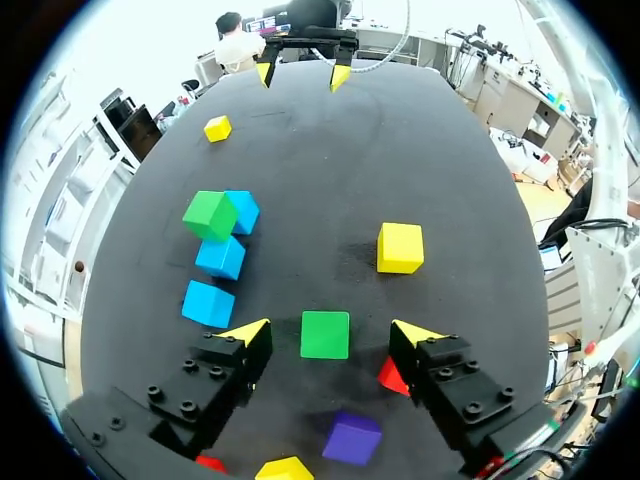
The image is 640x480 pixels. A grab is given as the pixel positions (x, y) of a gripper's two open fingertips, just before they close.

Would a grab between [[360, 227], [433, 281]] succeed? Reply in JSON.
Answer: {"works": true}

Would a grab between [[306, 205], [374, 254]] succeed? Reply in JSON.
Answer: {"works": false, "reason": "finger_hits_object"}

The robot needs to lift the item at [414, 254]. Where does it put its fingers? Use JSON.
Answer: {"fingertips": [[364, 251], [426, 256]]}

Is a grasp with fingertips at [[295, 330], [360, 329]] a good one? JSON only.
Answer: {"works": true}

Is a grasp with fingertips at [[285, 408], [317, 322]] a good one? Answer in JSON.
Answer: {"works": false, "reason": "finger_hits_object"}

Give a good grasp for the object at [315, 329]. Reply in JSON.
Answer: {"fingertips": [[292, 334], [363, 336]]}

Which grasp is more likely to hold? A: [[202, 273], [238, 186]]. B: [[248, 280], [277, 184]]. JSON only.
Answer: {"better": "A", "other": "misses"}

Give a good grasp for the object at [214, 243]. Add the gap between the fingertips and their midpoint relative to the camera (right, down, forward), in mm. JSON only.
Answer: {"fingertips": [[207, 275], [238, 186]], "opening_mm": 88, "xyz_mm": [-91, -16, 162]}

